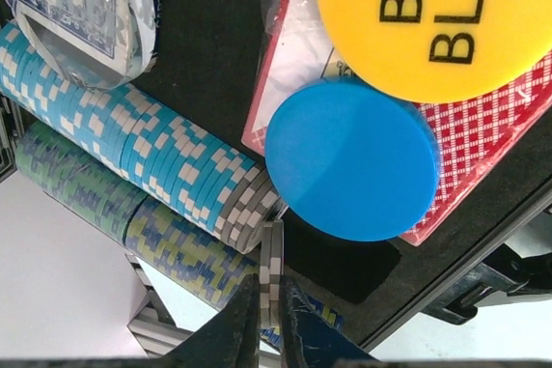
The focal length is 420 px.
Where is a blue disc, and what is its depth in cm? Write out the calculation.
Pixel: (352, 154)
Edges: (270, 125), (433, 196)
Span in pixels = sqrt((433 - 270)^2 + (196 - 125)^2) = 178 px
True span ≈ 4.9 cm
Depth = focal length * true span / span in pixels = 420 * 4.9 / 178 = 11.6 cm
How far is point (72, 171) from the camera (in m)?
0.196
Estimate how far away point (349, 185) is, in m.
0.119
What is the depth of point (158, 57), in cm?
13.9
